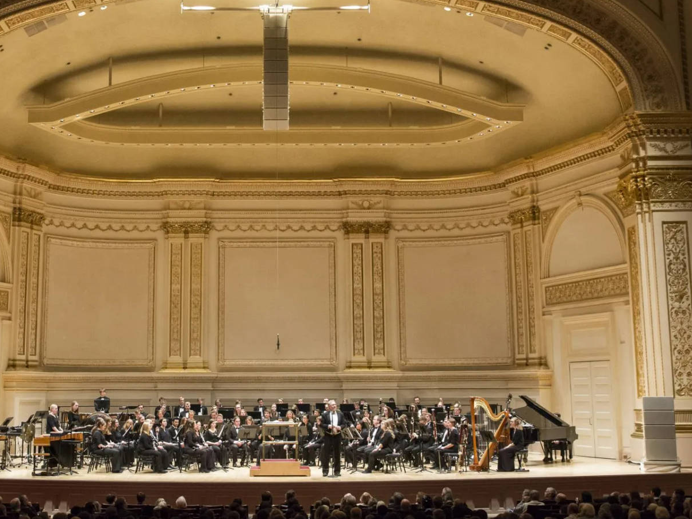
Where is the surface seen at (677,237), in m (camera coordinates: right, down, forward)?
(5.09, -0.36, 15.43)

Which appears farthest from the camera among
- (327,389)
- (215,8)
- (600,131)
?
(327,389)

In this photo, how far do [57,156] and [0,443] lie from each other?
21.4 feet

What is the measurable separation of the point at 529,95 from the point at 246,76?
5.85m

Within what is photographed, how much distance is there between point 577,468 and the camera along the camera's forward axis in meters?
16.6

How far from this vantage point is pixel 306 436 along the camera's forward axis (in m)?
17.8

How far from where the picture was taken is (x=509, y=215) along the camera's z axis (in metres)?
21.7

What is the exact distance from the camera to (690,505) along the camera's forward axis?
8569 mm

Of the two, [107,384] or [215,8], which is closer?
[215,8]

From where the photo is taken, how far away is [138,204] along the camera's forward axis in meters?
22.1

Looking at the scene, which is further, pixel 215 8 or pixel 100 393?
pixel 100 393

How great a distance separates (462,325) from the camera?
21969 millimetres

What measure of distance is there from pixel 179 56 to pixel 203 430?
25.7 feet

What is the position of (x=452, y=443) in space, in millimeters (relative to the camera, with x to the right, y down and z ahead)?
(1644, 2867, 15647)

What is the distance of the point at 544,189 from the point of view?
68.1ft

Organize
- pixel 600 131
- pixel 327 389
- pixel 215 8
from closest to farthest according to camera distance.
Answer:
1. pixel 215 8
2. pixel 600 131
3. pixel 327 389

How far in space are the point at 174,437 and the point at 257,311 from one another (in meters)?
6.36

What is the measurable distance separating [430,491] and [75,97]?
10.2 metres

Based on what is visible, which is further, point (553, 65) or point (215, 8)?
point (553, 65)

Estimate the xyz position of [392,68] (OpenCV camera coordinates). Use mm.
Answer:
(980, -4044, 20606)

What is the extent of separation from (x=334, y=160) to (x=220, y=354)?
519 centimetres

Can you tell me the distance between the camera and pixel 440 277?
2223cm

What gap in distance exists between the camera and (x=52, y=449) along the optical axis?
1537 centimetres
